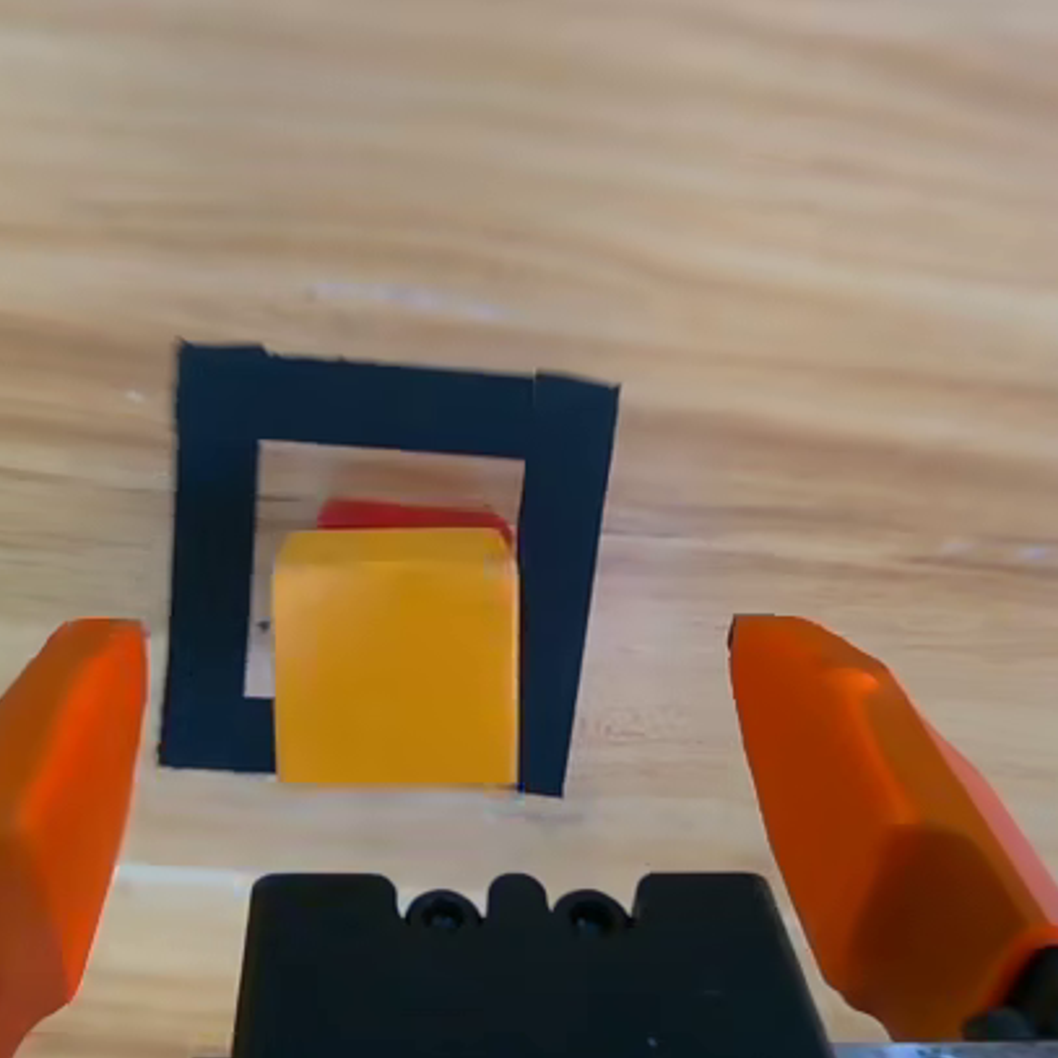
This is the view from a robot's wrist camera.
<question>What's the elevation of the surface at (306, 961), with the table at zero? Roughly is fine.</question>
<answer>It's 17 centimeters up.</answer>
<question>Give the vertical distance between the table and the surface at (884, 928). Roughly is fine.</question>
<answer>It's 14 centimeters up.</answer>
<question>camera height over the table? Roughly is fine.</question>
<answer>The camera is at 24 centimeters.</answer>
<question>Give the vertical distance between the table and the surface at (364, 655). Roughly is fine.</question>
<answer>Its height is 8 centimeters.</answer>
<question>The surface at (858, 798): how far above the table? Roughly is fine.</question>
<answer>It's 14 centimeters up.</answer>
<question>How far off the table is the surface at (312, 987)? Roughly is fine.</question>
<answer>Its height is 17 centimeters.</answer>
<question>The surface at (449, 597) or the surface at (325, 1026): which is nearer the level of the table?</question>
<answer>It's the surface at (449, 597).</answer>
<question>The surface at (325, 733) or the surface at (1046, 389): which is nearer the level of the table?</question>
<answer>It's the surface at (1046, 389).</answer>
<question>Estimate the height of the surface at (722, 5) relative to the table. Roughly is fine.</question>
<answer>It's 0 centimeters up.</answer>
